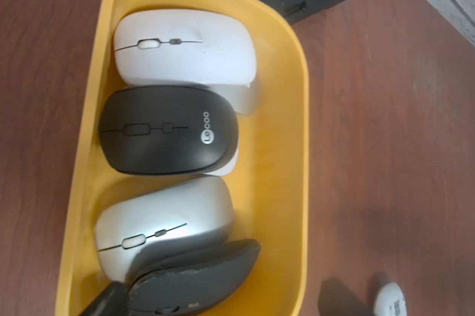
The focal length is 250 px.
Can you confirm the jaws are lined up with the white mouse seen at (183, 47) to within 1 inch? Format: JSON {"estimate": false}
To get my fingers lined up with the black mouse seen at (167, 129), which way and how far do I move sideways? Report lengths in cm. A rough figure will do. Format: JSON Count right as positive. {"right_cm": -4}
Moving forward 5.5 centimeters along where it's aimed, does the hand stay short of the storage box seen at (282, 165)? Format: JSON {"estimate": true}
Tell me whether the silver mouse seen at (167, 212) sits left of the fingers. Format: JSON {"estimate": true}
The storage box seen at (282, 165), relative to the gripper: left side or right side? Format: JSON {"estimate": "right"}
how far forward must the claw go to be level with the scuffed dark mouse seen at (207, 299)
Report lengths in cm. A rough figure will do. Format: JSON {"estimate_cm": 5}
